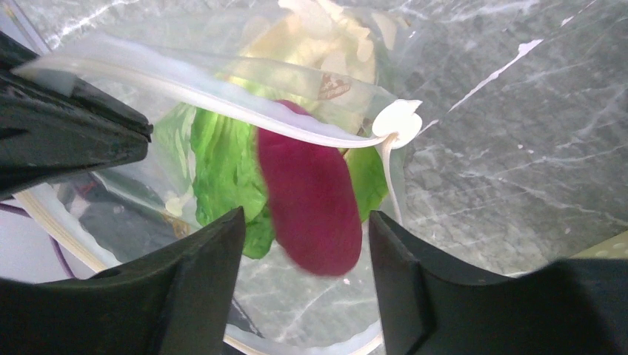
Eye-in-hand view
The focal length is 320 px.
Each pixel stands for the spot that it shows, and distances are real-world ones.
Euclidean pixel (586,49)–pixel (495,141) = 11 centimetres
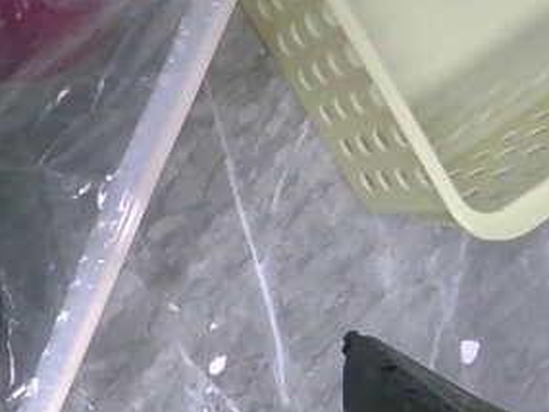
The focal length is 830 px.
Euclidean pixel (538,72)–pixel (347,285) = 12 centimetres
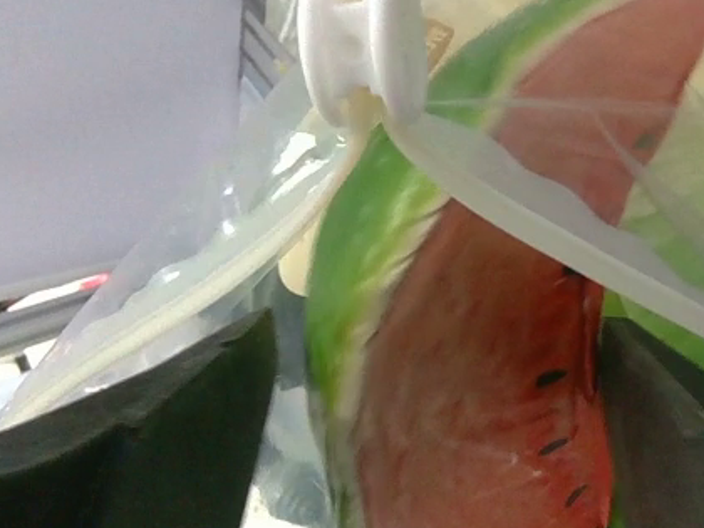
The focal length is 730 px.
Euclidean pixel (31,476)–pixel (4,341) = 76 centimetres
